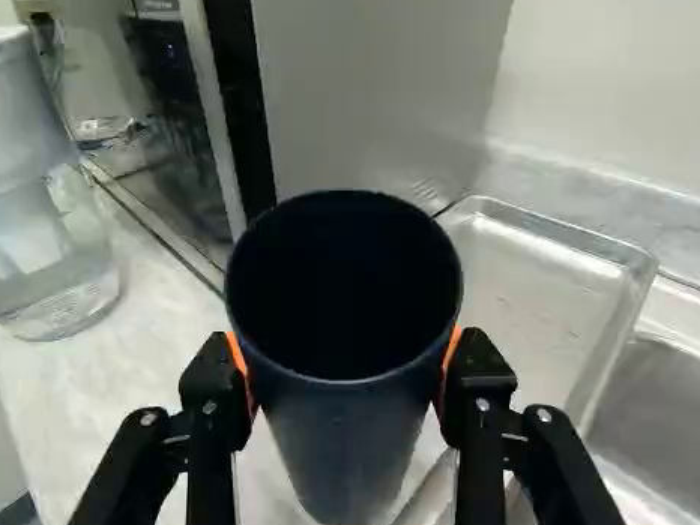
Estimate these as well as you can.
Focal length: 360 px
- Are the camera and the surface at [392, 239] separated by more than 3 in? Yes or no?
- Yes
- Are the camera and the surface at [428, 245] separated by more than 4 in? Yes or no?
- Yes
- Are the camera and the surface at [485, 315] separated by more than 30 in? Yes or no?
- No
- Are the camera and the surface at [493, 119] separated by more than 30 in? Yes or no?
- No
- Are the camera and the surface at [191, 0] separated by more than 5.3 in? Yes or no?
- Yes
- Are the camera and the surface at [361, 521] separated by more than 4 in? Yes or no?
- Yes
